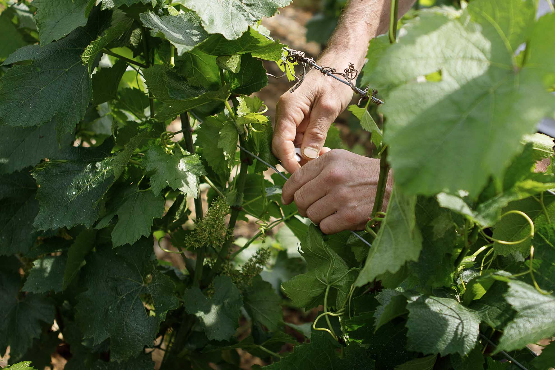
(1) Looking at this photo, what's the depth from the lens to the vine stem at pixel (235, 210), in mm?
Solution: 911 mm, roughly.
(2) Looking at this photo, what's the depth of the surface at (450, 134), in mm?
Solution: 548 mm, roughly.
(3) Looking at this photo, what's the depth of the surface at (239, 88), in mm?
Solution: 840 mm, roughly.
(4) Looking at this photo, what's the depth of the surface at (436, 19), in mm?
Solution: 568 mm, roughly.
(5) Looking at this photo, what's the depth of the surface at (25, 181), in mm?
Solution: 972 mm, roughly.
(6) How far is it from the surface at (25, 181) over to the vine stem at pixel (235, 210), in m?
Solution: 0.318 m
